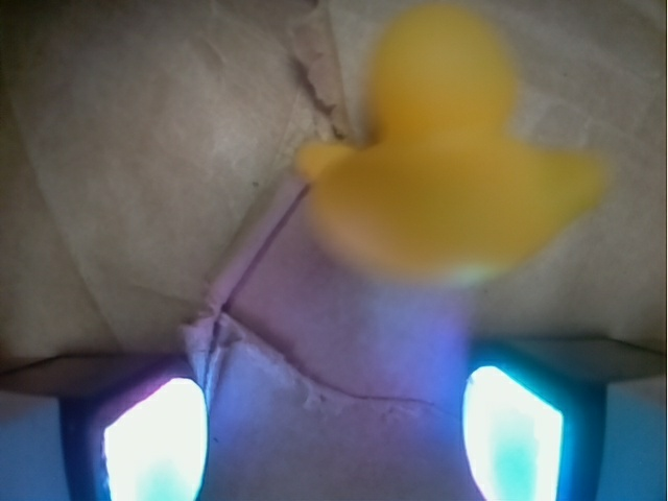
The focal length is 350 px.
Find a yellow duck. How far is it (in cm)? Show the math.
Pixel: (449, 198)
Edge pixels: (328, 248), (516, 95)
Span in the image = sqrt((516 - 328)^2 + (248 - 95)^2) = 242 px
Real span ≈ 4.2 cm
Depth = focal length * real span / span in the image = 350 * 4.2 / 242 = 6.1 cm
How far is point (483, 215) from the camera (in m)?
0.06
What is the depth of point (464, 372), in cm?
6.3
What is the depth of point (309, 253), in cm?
6.1
